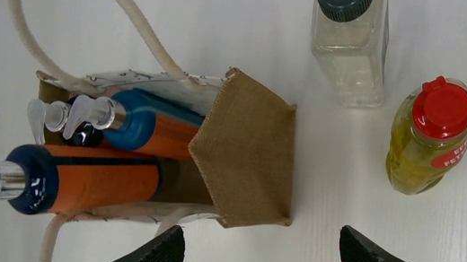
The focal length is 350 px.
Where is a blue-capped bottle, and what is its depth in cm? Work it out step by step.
Location: (138, 121)
Edge pixels: (128, 150), (139, 90)
Span in the image = √((139 - 128)² + (150 - 90)²) = 61 px
True span ≈ 5.6 cm
Distance = focal length × true span / span in the image = 350 × 5.6 / 61 = 32.1 cm
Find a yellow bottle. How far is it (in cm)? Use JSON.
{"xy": [436, 118], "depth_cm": 17.5}
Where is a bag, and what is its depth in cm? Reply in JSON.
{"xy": [236, 181], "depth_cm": 30.6}
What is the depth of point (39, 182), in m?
0.261
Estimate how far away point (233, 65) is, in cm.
44.0
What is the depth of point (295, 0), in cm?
41.6
